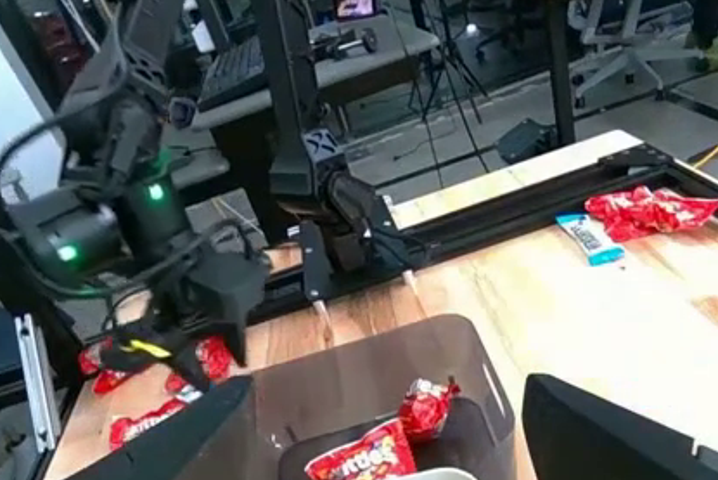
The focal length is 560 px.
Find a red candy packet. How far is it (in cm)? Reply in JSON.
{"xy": [371, 460], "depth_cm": 41.0}
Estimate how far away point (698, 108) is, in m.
2.624
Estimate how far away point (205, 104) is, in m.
1.041
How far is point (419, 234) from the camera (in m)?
0.691
